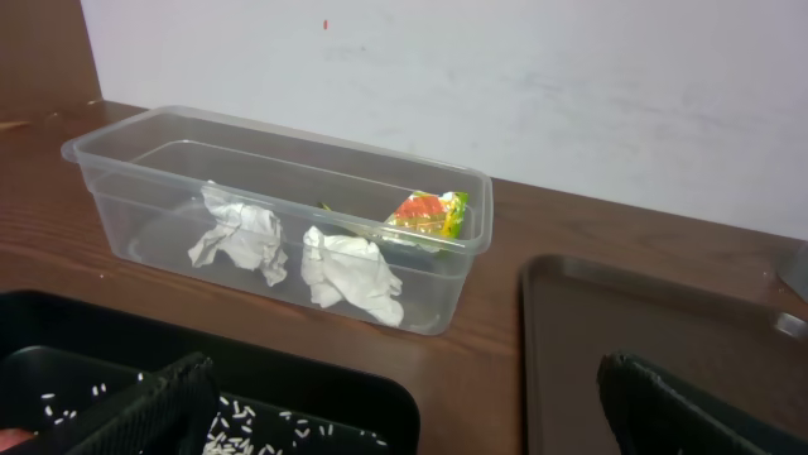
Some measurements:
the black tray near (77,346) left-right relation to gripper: left
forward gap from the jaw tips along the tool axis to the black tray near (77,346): 5 inches
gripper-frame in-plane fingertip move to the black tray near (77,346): 8 inches left, 4 inches down
